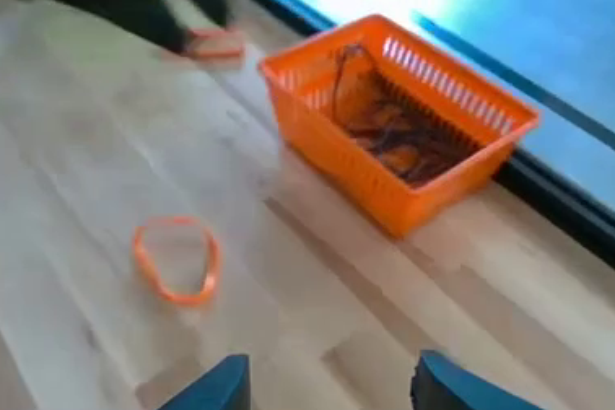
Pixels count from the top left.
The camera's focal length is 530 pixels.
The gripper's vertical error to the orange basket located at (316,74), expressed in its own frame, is 2.5 in up.
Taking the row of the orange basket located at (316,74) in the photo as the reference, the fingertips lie below it.
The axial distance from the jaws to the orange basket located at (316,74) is 12.1 in.
